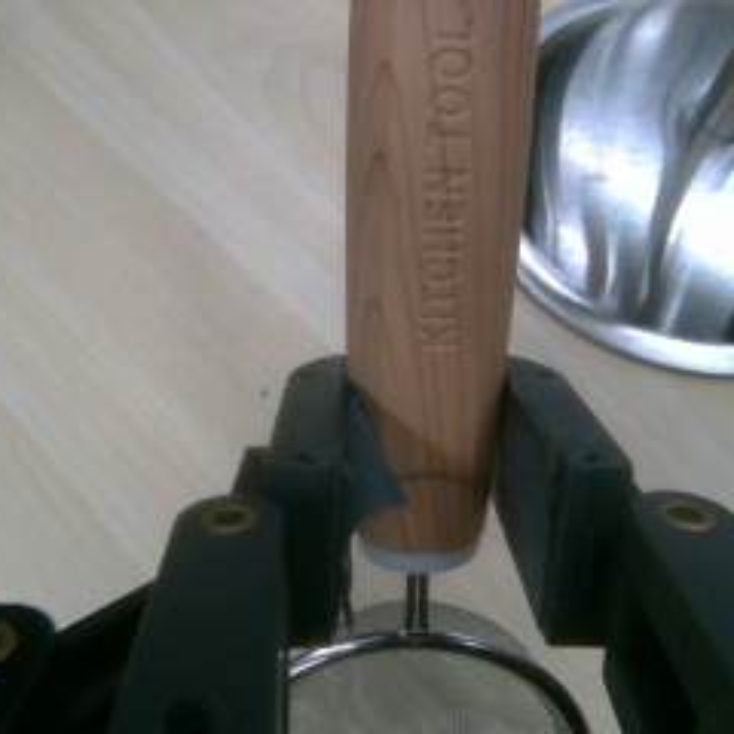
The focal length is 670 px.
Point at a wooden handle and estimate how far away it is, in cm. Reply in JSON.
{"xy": [444, 53], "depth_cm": 7.8}
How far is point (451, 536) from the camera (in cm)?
9.7
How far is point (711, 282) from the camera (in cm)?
19.5
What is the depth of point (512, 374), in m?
0.097
